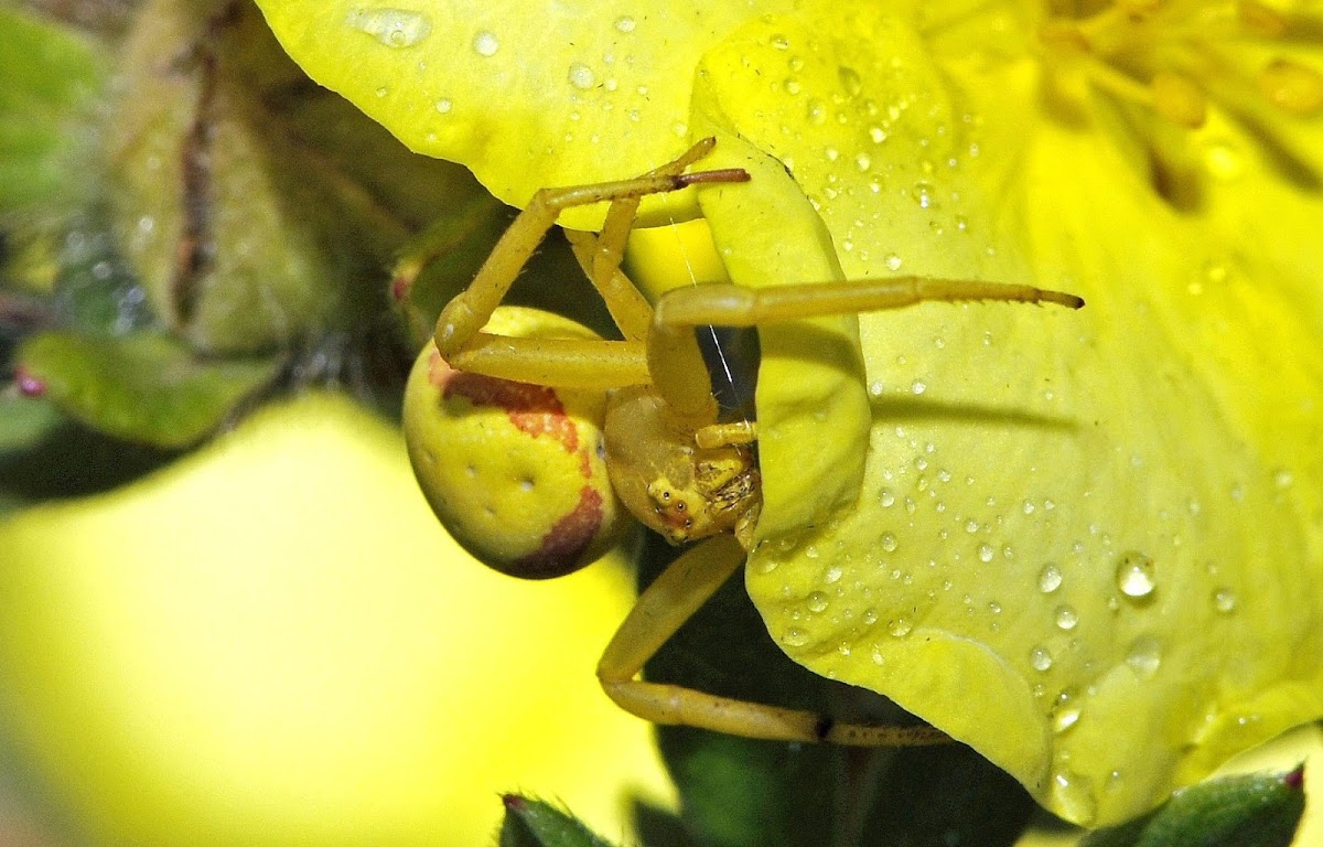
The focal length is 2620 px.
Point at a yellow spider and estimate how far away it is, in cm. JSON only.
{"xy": [654, 425], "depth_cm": 6.5}
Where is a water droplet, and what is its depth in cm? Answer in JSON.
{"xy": [390, 25], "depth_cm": 5.8}
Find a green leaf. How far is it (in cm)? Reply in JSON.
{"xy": [140, 385], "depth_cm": 6.9}
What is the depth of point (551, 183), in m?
0.058
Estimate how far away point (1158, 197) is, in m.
0.069
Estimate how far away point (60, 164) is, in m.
0.075
